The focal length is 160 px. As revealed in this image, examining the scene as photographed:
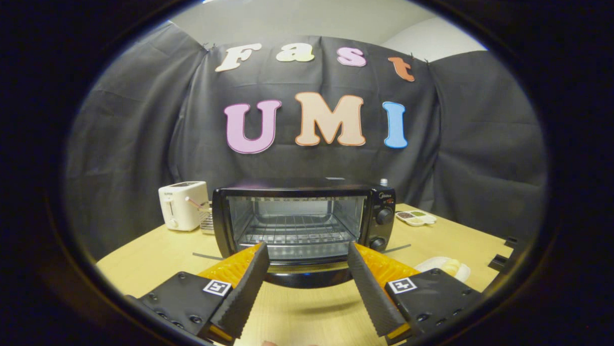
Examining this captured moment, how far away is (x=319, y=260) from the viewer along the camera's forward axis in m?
0.299

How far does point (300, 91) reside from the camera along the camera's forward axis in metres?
0.755

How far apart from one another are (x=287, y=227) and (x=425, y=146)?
1.001 meters

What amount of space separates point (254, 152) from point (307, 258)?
23.87 inches

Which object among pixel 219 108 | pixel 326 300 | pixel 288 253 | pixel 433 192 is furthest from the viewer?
pixel 433 192

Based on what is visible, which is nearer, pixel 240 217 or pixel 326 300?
pixel 326 300

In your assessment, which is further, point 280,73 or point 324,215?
point 280,73

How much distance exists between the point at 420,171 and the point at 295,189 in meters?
0.945

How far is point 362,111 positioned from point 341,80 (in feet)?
0.783

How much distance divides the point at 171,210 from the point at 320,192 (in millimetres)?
486

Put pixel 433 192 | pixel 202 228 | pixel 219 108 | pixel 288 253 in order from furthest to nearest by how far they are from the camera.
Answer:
pixel 433 192, pixel 219 108, pixel 202 228, pixel 288 253

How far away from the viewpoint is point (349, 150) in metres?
0.793

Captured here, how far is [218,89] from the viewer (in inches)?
28.56

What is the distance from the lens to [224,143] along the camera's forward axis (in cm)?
74.8

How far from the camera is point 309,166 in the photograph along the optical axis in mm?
776

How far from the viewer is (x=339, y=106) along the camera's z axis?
768mm

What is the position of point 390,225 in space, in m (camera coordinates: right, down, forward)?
(0.177, 0.125, 0.301)

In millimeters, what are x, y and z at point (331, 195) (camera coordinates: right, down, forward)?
(43, 44, 280)

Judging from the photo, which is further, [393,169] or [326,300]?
[393,169]

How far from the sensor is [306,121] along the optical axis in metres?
0.760

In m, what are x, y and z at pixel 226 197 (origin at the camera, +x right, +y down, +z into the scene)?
(-0.137, 0.046, 0.255)

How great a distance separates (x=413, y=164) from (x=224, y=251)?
101.0 centimetres

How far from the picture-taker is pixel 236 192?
0.257m
